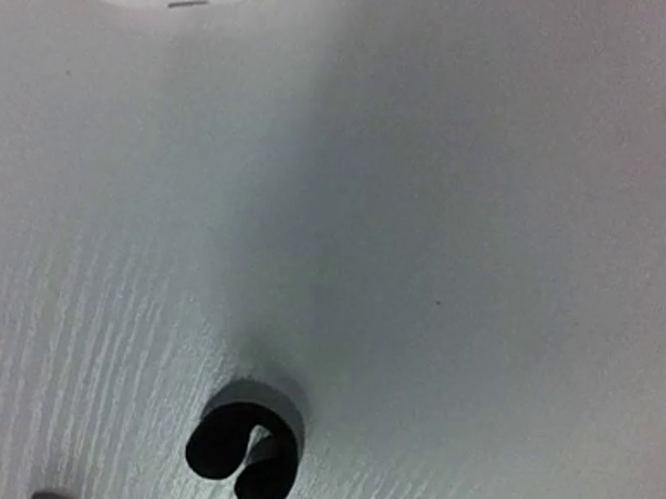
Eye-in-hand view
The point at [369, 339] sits 13.2 cm from the camera.
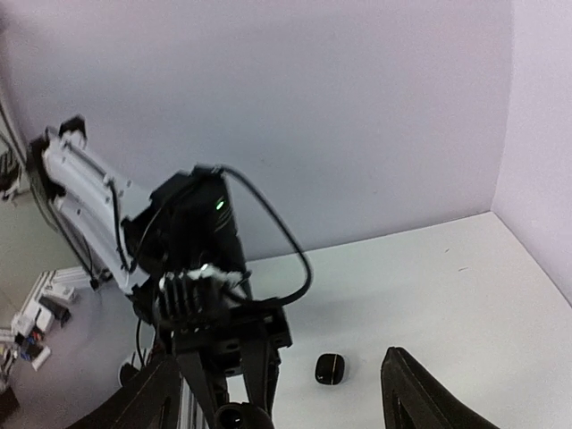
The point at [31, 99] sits 44.7 cm from the camera.
